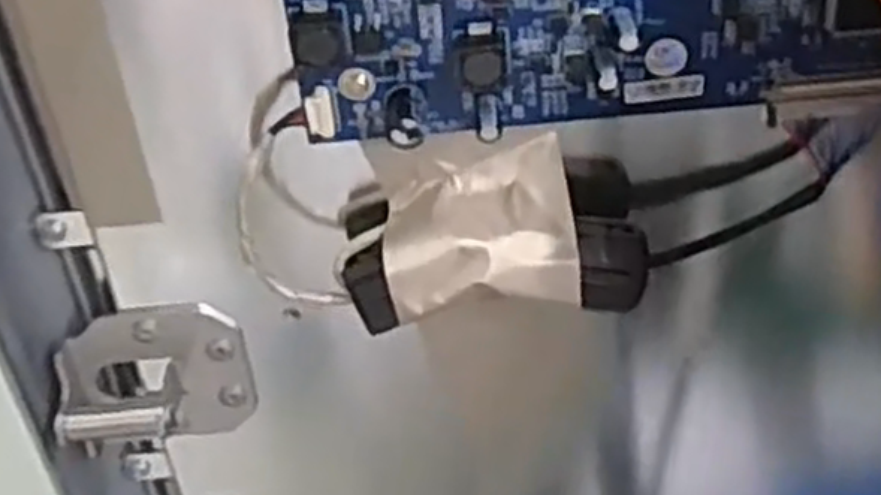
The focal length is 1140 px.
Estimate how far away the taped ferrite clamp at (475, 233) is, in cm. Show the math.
Edge pixels: (338, 267), (646, 239)
Physical size: about 8.4 cm
Size in the image = sqrt((646 - 338)^2 + (267 - 239)^2) = 309 px
Distance = focal length * physical size / size in the image = 1140 * 8.4 / 309 = 31.0 cm
